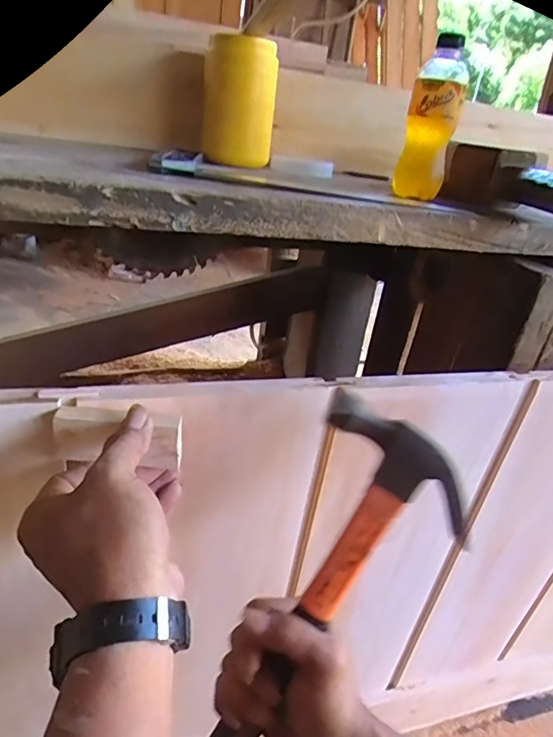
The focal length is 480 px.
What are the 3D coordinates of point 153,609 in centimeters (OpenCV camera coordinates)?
(-6.2, 12.2, 24.5)

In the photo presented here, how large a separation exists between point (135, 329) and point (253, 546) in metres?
0.63

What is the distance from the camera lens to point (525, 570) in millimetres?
698

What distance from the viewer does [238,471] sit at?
1.348ft

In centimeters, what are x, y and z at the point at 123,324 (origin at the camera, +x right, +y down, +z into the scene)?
(-31.0, -8.8, 97.9)

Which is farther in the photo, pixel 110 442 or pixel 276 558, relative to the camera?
pixel 276 558

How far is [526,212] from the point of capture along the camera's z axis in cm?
58.6

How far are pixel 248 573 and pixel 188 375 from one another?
1.13 m

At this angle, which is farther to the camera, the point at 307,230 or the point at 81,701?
the point at 307,230

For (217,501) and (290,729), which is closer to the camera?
(290,729)

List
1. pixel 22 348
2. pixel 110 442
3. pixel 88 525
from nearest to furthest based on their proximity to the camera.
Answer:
pixel 88 525, pixel 110 442, pixel 22 348

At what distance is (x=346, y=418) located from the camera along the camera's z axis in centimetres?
33.5

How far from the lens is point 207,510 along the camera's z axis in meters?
0.43

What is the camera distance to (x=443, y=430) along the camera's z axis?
0.45 meters

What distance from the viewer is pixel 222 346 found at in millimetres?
2173

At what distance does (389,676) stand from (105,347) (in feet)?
2.54

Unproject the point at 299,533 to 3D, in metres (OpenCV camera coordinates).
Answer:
(0.023, 0.167, 0.489)

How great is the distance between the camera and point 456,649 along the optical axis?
75.8 centimetres

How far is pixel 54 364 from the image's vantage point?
98.2cm

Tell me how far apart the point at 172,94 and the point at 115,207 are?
35.9cm

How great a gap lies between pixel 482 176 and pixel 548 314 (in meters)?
0.20

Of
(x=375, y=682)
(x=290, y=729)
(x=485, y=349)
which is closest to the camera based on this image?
(x=290, y=729)

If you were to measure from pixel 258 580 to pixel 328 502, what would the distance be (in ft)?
0.39
